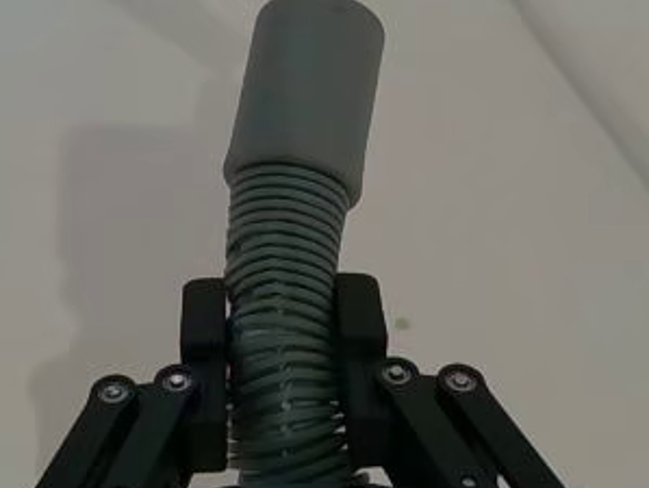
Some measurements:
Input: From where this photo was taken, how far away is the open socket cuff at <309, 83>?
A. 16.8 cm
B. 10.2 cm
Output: A.
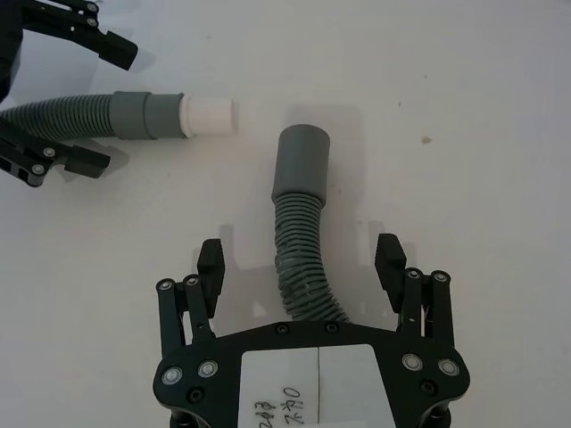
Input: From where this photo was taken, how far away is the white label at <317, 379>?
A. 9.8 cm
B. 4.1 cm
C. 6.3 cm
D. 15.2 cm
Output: A.
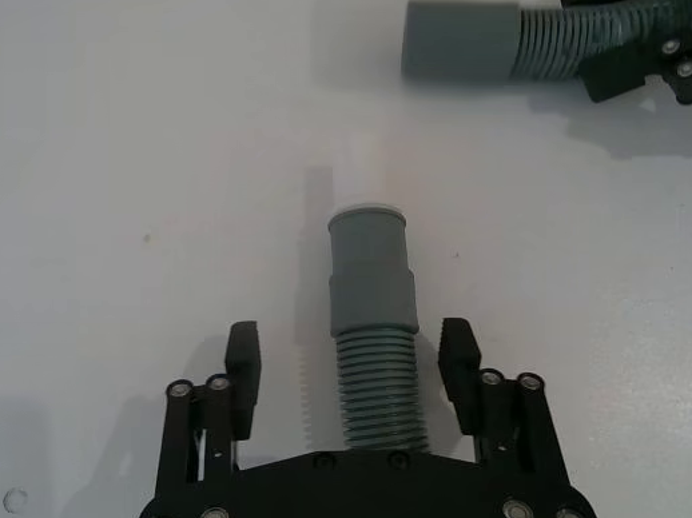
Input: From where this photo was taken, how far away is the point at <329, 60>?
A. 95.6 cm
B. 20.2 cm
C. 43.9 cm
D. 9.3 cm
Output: B.
